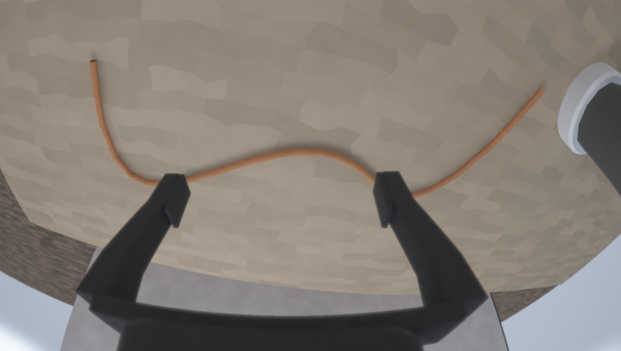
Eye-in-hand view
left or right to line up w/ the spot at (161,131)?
Left

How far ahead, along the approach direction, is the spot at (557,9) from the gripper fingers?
7.5 centimetres

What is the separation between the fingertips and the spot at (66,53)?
18.4 centimetres

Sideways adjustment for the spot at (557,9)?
Right: 18.6 centimetres

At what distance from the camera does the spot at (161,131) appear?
18.7 centimetres

